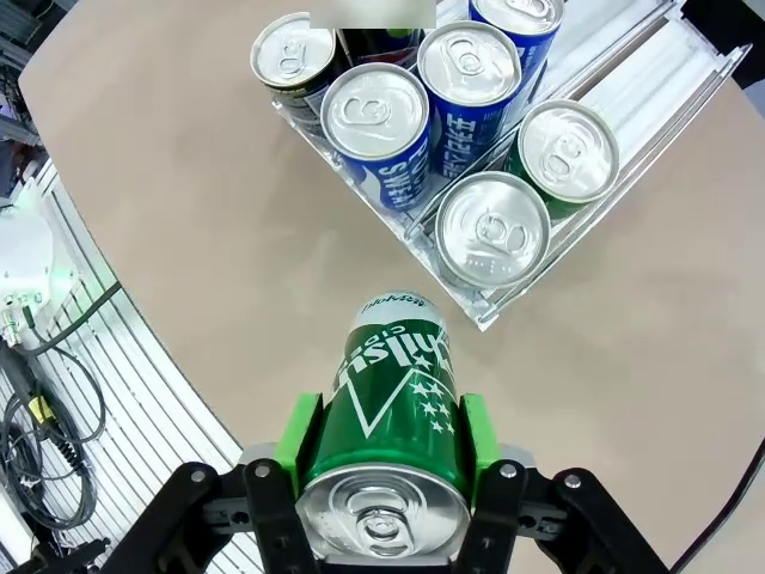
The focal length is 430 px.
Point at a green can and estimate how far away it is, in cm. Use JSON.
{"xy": [386, 490], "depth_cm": 9.6}
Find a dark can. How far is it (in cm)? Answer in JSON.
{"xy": [299, 59], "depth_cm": 21.1}
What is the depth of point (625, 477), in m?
0.309
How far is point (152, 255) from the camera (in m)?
0.361
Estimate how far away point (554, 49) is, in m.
0.307
